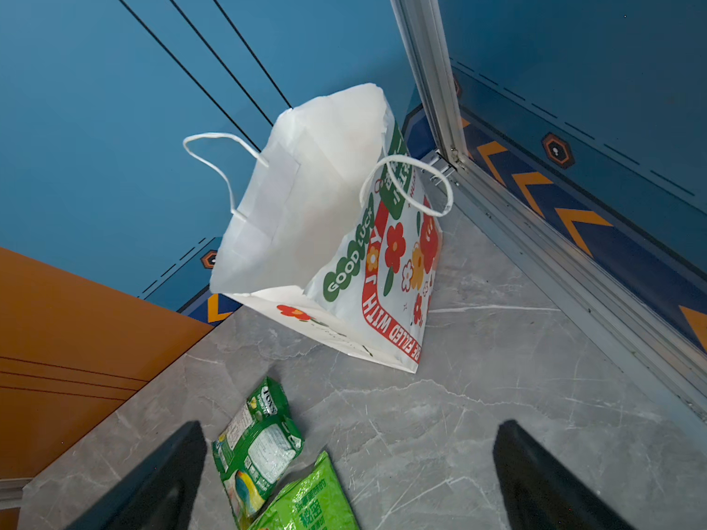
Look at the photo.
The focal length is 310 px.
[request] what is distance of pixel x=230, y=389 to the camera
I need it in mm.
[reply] 566
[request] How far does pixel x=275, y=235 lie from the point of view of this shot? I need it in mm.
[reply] 350
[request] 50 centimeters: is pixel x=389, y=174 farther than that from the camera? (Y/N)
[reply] N
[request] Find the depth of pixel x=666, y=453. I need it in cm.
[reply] 30.7
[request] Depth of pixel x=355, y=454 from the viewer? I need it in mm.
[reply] 430
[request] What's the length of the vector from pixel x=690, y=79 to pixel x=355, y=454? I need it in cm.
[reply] 47.1
